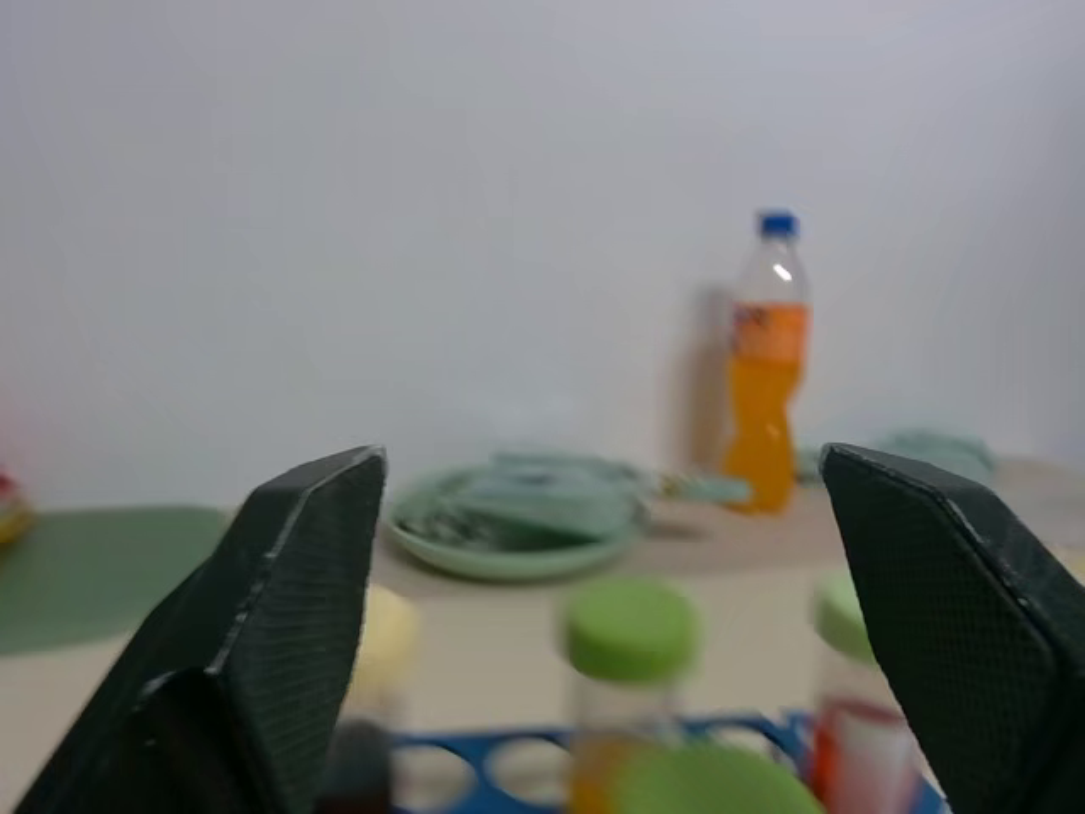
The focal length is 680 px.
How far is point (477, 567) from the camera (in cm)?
43.7
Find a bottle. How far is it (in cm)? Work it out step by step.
Pixel: (767, 360)
Edges: (753, 512), (779, 213)
Apparent span = sqrt((779 - 753)^2 + (512 - 213)^2) = 300 px
Physical span ≈ 25.2 cm
Distance from the camera = focal length * physical span / apparent span = 680 * 25.2 / 300 = 57.1 cm
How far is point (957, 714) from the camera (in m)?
0.070
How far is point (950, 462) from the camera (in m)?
0.663
